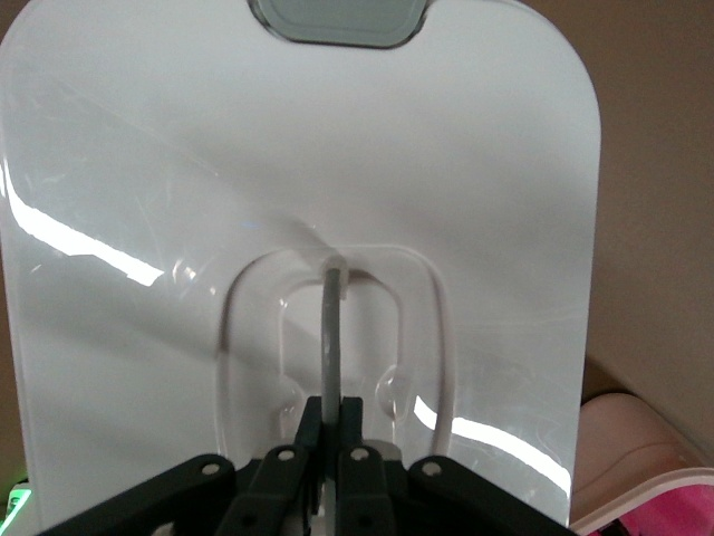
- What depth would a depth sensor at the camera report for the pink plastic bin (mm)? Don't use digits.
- Four hundred sixteen millimetres
